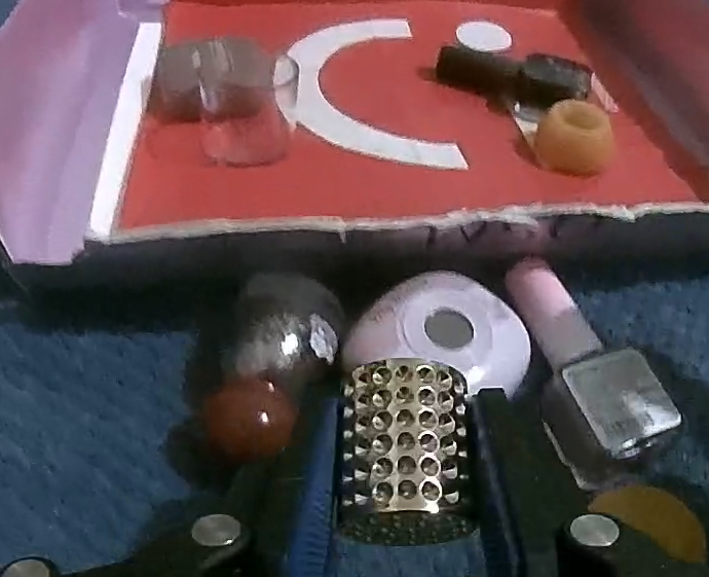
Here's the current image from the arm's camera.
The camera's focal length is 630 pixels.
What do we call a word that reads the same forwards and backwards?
A word like that is called a palindrome.

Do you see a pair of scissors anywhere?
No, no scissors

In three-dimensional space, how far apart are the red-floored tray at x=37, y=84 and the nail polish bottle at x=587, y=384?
21.4 centimetres.

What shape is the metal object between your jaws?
It is a cylinder with rows of round dimples around its side.

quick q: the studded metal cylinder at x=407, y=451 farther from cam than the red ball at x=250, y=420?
No.

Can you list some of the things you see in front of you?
A box, small bottles, a ball, a metal cylinder

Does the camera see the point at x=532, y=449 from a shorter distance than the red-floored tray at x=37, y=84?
Yes.

